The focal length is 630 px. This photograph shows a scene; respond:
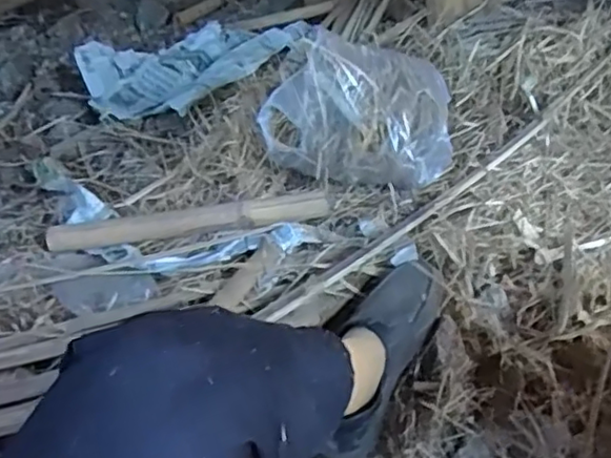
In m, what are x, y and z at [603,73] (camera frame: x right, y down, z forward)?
(0.532, -0.278, 1.068)

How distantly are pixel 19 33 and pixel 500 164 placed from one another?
1.372 meters

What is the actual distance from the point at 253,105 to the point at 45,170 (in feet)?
1.341

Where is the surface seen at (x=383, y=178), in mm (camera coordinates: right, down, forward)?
(124, -81, 987)

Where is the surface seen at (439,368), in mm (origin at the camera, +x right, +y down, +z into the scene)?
(163, 169, 770)

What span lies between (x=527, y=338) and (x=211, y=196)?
58.4cm

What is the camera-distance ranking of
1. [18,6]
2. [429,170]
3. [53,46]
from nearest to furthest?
[429,170], [53,46], [18,6]

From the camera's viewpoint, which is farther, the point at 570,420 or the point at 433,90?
the point at 433,90

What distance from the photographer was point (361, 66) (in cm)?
98.7

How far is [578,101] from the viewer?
3.487 feet

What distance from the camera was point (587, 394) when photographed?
0.730 meters

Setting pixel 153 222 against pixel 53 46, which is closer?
pixel 153 222

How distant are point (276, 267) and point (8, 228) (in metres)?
0.504

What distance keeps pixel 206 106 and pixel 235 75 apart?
15.3cm

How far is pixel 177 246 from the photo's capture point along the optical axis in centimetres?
100.3

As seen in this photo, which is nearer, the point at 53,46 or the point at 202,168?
the point at 202,168

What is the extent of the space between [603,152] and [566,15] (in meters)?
0.337

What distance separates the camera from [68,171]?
1.217m

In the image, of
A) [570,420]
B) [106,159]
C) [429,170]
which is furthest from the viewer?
[106,159]

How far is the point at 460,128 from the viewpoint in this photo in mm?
1092

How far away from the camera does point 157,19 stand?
70.08 inches

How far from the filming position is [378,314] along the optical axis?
79.1cm

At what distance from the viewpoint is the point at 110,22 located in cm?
178.5
